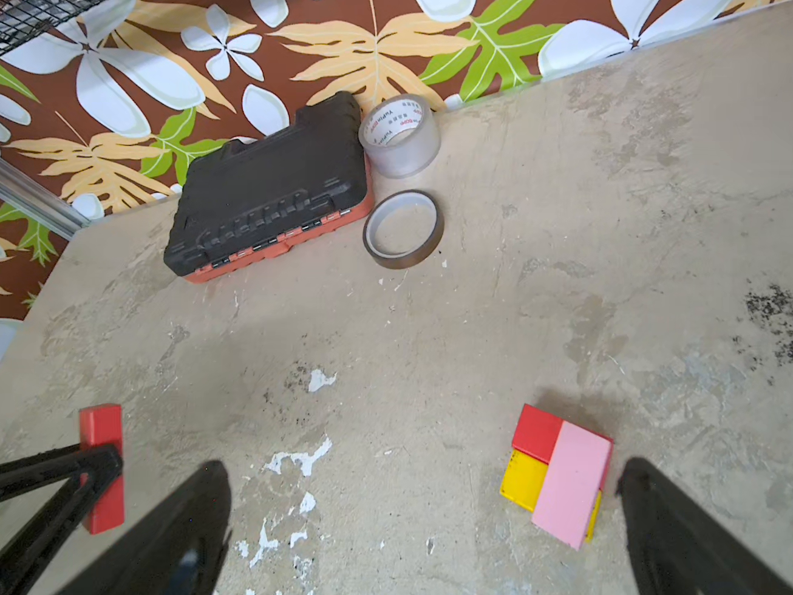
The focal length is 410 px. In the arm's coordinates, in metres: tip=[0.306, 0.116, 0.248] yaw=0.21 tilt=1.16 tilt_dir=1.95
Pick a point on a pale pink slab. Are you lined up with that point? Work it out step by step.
Pale pink slab: at (575, 481)
Going straight down, the gripper lands at: (546, 552)
Gap right in the picture ≈ 0.029 m
Gap up in the picture ≈ 0.030 m
Picture right, in the arm's axes = (cos(yaw), sin(yaw)) = (cos(0.21), sin(0.21)) = (0.978, 0.208)
Picture up, in the arm's axes = (-sin(yaw), cos(yaw)) = (-0.208, 0.978)
Move = gap right · picture right + gap up · picture up = 0.029 · (0.978, 0.208) + 0.030 · (-0.208, 0.978) = (0.022, 0.035) m
New position = tip + move = (0.306, 0.116) + (0.022, 0.035) = (0.328, 0.151) m
Length of the move = √(0.022² + 0.035²) = 0.041 m
Lined up (within 0.02 m)? 0.041 ≥ 0.02, so no
